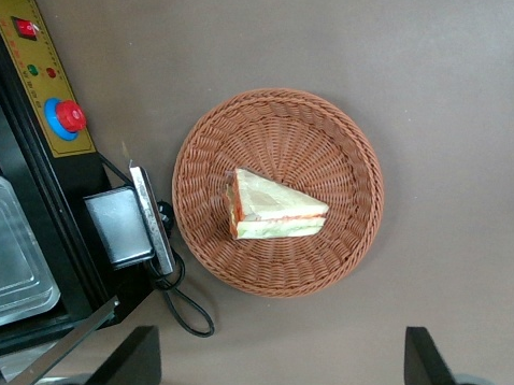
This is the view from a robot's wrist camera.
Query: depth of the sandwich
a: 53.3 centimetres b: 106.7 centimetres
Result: a
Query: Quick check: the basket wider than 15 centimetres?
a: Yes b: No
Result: a
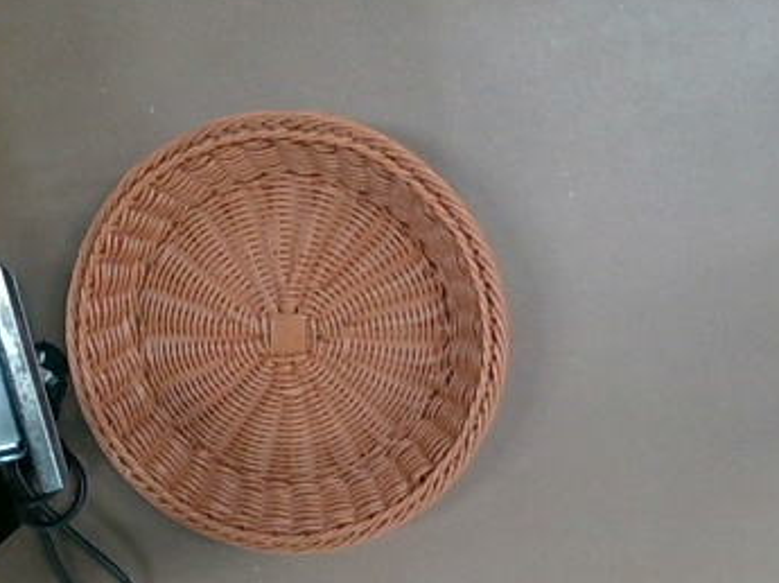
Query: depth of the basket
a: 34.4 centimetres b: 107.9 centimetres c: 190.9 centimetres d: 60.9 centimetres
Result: d
